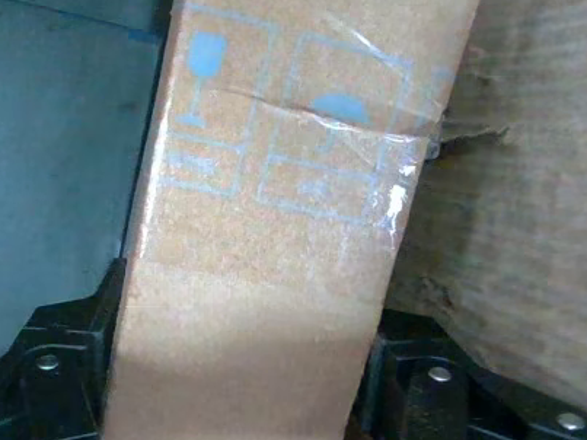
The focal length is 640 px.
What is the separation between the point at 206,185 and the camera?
0.115 metres

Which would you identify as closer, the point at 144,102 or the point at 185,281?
the point at 185,281

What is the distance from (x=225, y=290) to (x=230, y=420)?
0.026 m

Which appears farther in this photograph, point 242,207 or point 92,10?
point 92,10

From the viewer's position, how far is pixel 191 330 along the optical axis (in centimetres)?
11.8

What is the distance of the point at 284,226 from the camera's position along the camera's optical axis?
119 mm

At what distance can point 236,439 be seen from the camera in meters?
0.122

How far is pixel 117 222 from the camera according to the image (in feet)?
0.941

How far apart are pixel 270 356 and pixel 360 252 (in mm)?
26

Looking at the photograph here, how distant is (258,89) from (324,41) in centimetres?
1.4

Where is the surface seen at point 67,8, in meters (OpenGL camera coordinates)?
(-0.090, 0.084, -0.247)

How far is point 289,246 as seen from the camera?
0.393ft

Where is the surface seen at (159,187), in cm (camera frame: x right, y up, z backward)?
(-2.4, 0.6, -11.3)

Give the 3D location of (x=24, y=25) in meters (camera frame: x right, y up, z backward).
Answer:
(-0.114, 0.082, -0.259)

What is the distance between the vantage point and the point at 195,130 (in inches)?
4.46

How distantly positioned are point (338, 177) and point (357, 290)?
0.022 m

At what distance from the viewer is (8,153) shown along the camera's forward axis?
0.878ft

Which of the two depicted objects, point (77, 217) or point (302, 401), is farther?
point (77, 217)

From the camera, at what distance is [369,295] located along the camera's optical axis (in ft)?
0.408

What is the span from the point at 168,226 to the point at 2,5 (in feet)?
0.636
